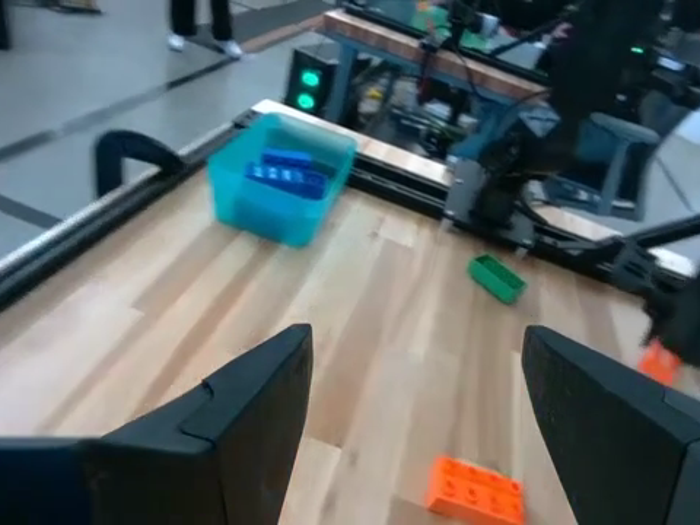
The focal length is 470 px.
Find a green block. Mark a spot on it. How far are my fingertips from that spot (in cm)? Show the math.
Where the fingertips would meet: at (427, 349), depth ≈ 11.0 cm
Green block: at (489, 271), depth ≈ 54.5 cm
Forward = object depth − fingertip depth = 54.5 − 11.0 = 43.5 cm
Right of the fingertips ≈ 11.1 cm
Down from the fingertips ≈ -1.3 cm
Total distance = √(forward² + right² + down²) = √(43.5² + 11.1² + (-1.3)²) = 44.9 cm
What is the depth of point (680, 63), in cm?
134.4
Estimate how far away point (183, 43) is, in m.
3.383
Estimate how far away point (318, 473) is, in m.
0.327
